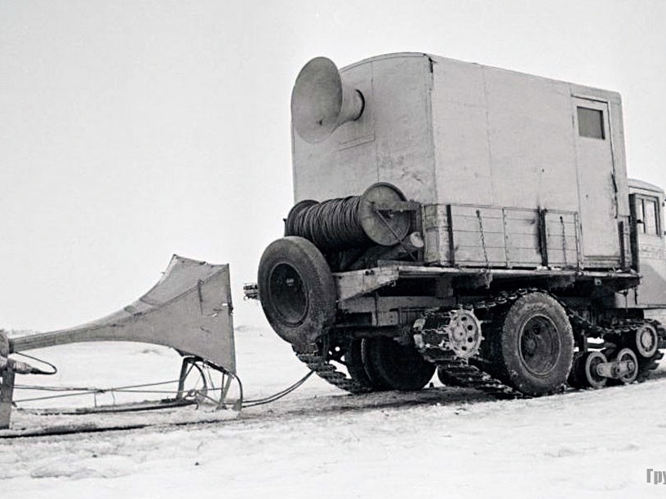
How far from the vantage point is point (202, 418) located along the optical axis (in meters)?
9.52

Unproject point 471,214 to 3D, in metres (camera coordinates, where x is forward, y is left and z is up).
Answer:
(10.99, -1.71, 0.44)

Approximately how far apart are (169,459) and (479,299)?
20.1 feet

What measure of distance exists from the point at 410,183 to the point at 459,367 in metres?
2.32

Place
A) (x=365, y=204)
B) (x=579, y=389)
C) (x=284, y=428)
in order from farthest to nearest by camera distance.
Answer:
(x=579, y=389), (x=365, y=204), (x=284, y=428)

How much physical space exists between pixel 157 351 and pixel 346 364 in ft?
26.8

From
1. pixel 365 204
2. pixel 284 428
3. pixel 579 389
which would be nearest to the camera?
pixel 284 428

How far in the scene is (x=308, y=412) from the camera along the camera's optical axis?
10.4 m

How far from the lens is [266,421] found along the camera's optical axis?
9164 mm

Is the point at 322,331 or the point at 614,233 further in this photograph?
the point at 614,233

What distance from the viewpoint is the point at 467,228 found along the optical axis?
10906mm

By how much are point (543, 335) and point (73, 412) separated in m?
5.91

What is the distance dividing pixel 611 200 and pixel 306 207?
461cm

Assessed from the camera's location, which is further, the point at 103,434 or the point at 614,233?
the point at 614,233

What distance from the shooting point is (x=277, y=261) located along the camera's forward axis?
10.8m

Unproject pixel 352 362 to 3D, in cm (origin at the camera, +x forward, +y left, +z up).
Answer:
(1341, -29, -170)

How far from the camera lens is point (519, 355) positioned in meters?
11.0

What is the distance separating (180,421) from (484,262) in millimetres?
4177

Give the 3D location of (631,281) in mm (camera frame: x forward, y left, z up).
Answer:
(13028, -4411, -477)

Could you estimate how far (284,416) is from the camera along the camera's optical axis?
9932 mm

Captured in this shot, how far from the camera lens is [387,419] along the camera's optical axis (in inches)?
352

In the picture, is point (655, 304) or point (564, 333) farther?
point (655, 304)

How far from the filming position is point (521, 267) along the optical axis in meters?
11.4
